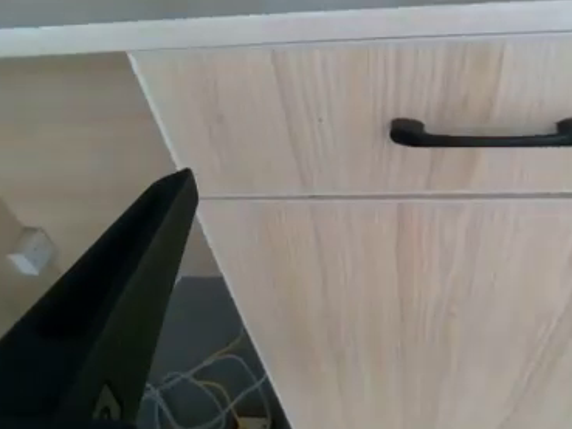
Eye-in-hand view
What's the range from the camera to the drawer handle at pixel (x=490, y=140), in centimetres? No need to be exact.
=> 31 centimetres
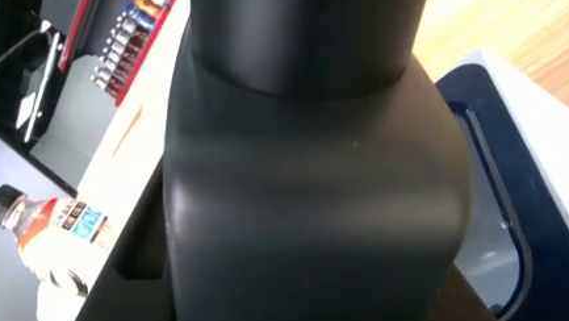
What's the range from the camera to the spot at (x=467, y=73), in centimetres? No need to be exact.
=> 14 centimetres
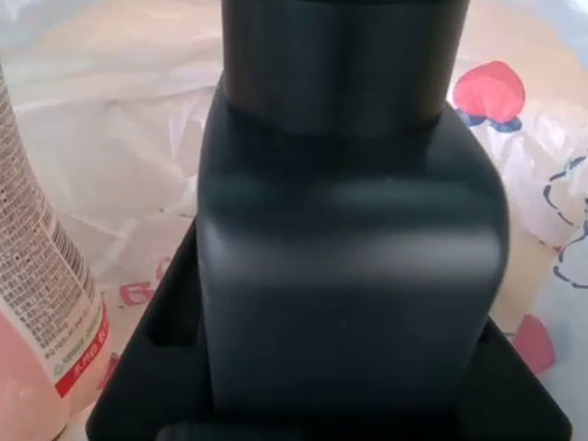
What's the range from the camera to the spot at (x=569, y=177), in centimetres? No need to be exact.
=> 16 centimetres
